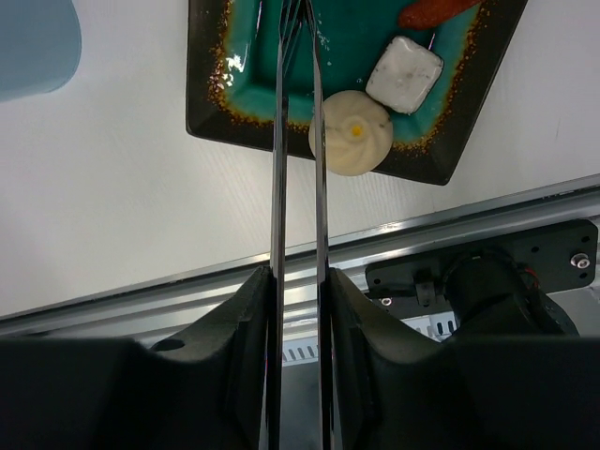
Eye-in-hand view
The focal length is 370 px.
If you cut the picture in two and binned the half with the white cube @ <407, 70>, which half, right or left, did you bin? Return JSON.
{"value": "right"}
If this image were split down the middle into two tiles, which tile would lack the white cube @ <407, 70>, left or right? Return JSON.
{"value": "left"}
